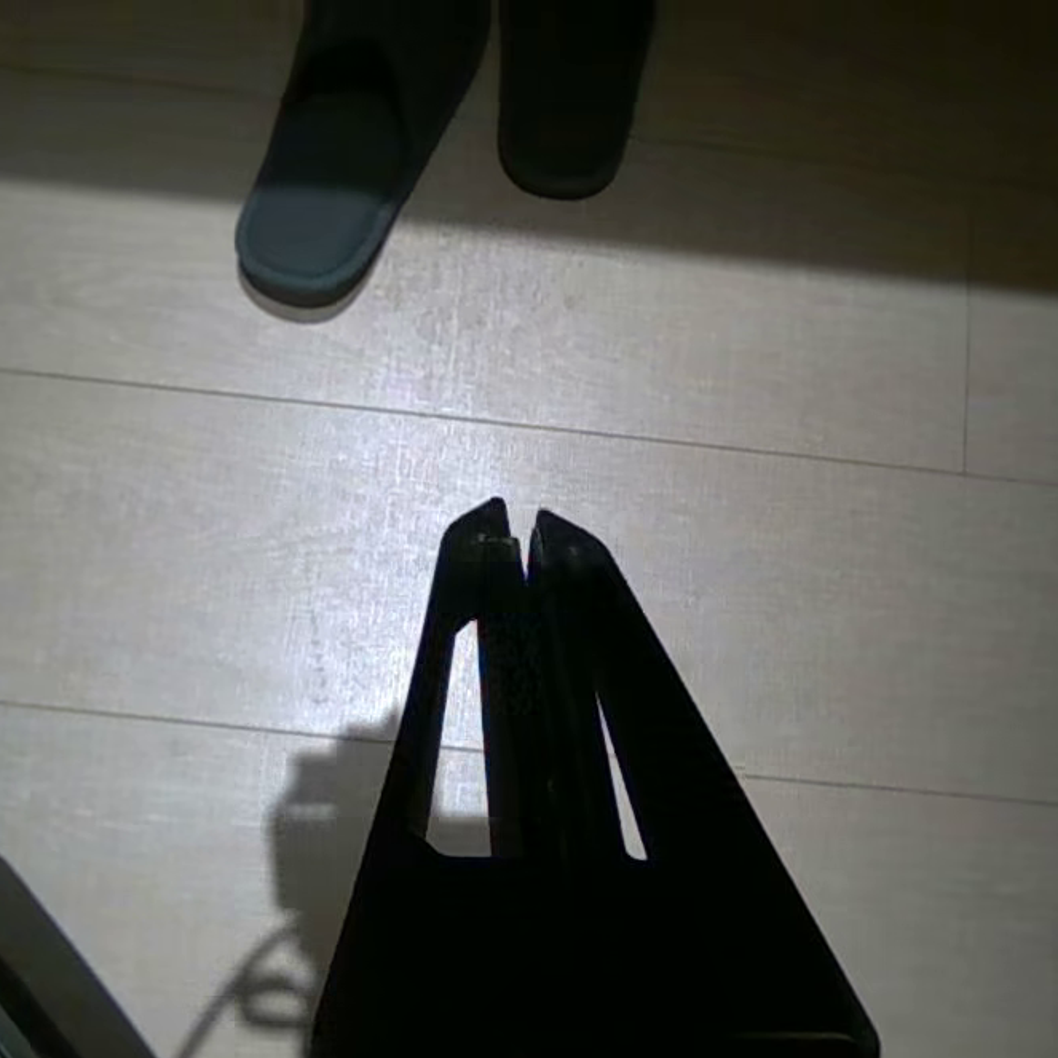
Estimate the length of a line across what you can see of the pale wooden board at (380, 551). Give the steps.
Actual span: about 18.2 cm
Endpoints: (362, 722), (395, 416)
Span in pixels = sqrt((395 - 362)^2 + (722 - 416)^2) = 308 px
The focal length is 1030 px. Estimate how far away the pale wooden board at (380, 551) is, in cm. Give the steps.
Distance = focal length * actual span / span in pixels = 1030 * 18.2 / 308 = 60.9 cm
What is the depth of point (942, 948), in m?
0.58
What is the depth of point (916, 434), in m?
0.63
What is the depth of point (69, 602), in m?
0.60
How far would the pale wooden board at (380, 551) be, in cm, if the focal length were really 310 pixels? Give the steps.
Distance = focal length * actual span / span in pixels = 310 * 18.2 / 308 = 18.3 cm
